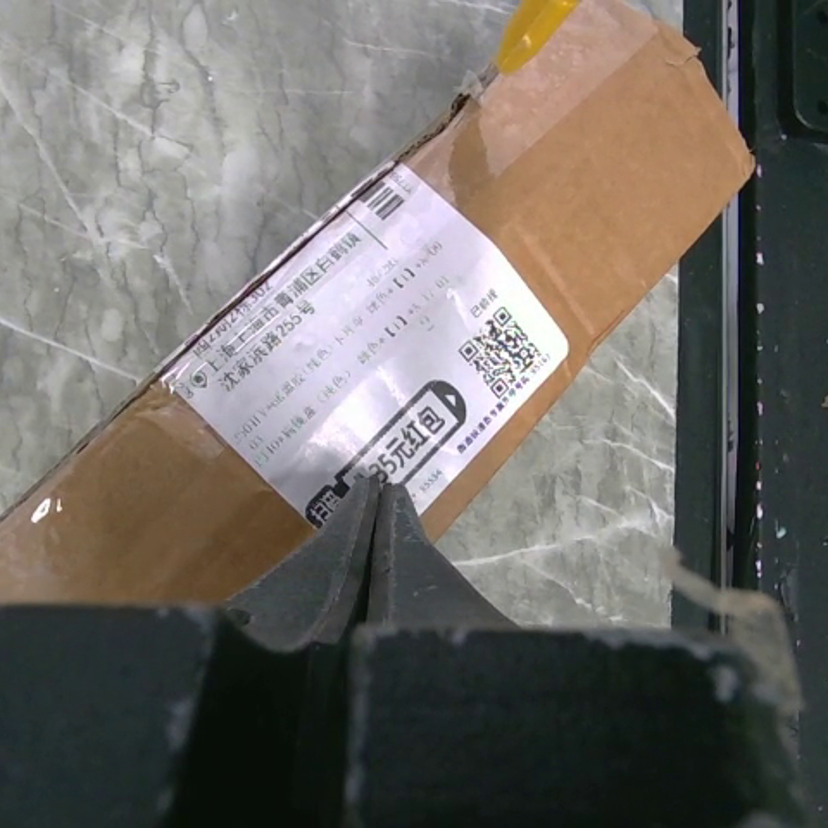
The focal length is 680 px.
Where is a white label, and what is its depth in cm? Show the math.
Pixel: (397, 340)
Edge pixels: (262, 474), (491, 241)
Size in the image = sqrt((491 - 262)^2 + (474 - 241)^2) = 327 px
Physical size: about 7.5 cm
Distance = focal length * physical size / size in the image = 680 * 7.5 / 327 = 15.6 cm
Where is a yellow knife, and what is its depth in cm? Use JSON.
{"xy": [520, 38], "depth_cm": 17.0}
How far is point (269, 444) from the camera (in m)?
0.15
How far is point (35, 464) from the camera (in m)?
0.20
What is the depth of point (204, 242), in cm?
21.9
